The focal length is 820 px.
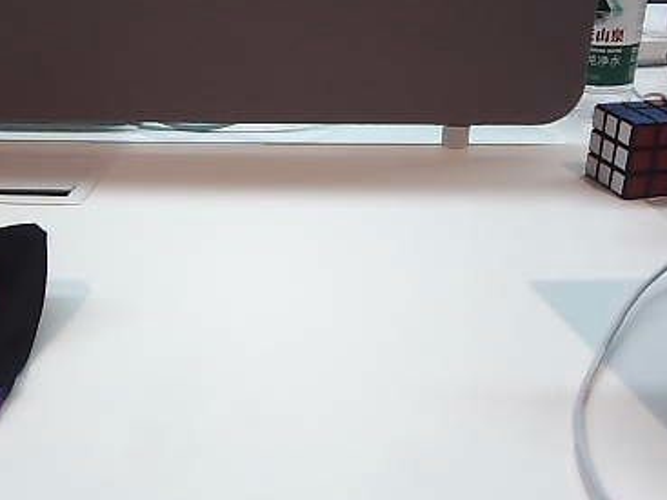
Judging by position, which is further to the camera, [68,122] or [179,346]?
[68,122]

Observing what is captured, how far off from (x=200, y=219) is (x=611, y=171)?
30.8 centimetres

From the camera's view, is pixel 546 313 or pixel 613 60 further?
pixel 613 60

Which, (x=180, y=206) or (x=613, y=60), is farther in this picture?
(x=613, y=60)

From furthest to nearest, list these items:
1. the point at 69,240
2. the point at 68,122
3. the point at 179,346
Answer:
the point at 68,122
the point at 69,240
the point at 179,346

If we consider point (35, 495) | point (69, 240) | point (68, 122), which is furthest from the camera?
point (68, 122)

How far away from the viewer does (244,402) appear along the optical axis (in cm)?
40.0

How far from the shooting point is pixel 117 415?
0.39 m

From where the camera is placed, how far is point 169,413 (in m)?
0.39

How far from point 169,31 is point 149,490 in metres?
0.46

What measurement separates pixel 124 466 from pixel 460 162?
439 millimetres

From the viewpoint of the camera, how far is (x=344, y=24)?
0.69 metres

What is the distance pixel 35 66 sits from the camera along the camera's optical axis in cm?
71.2

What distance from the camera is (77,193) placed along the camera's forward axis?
0.64m

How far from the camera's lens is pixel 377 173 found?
0.69m

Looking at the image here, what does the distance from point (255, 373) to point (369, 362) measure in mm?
60

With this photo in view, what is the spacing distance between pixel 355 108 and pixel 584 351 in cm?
34.7

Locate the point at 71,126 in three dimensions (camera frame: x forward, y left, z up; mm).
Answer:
(784, 254, 120)

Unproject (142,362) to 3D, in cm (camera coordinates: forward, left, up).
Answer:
(42.8, 10.0, -5.9)

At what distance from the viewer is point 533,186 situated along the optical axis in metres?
0.66

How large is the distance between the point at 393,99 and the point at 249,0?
0.15m

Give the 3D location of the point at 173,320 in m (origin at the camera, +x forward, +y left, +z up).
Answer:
(0.467, 0.092, -0.041)

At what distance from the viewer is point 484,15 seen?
2.252 feet
